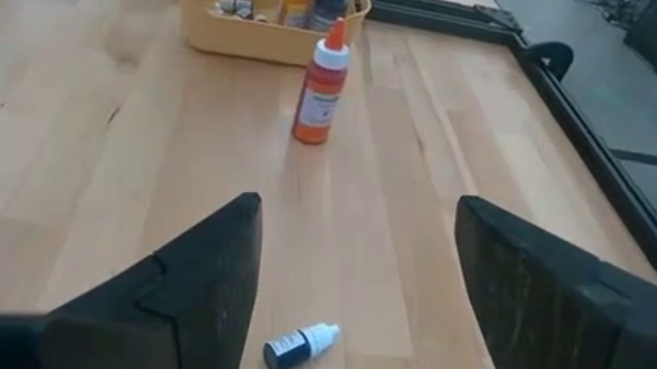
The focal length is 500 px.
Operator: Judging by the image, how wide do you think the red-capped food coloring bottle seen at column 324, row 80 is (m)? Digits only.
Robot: 0.032
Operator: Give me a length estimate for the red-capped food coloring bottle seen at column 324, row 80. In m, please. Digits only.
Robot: 0.117
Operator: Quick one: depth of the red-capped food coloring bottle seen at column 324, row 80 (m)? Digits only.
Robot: 0.410
